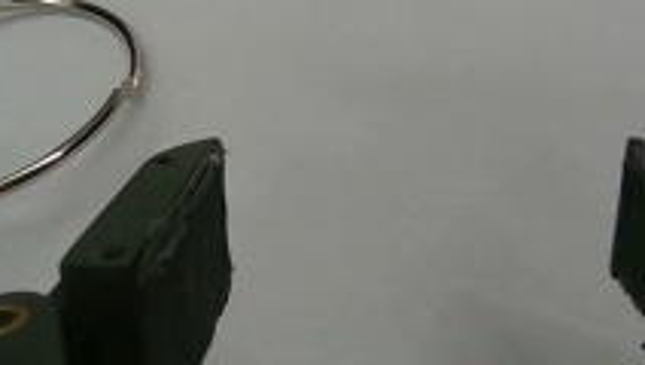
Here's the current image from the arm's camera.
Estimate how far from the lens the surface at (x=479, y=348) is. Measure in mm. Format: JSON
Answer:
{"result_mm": 133}
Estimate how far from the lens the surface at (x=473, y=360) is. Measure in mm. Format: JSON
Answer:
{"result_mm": 132}
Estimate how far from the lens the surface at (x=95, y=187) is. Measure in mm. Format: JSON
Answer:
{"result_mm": 172}
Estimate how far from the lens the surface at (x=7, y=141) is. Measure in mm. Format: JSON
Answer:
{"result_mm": 186}
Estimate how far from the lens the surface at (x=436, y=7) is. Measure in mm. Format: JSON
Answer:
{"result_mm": 184}
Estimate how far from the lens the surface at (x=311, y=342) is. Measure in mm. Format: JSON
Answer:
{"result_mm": 140}
